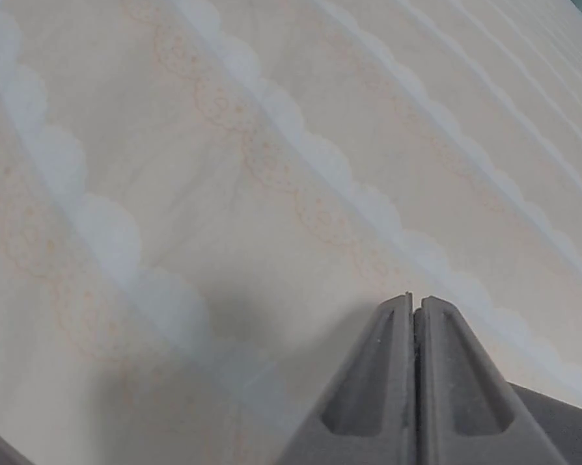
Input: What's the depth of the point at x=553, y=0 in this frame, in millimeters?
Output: 447 millimeters
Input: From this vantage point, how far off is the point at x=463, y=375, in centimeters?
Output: 6.5 centimeters
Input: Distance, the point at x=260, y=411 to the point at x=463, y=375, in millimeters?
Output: 62 millimeters
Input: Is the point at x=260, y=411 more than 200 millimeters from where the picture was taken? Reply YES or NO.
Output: NO
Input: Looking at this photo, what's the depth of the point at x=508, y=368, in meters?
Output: 0.129 meters
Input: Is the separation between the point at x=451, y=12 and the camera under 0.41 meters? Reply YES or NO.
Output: YES
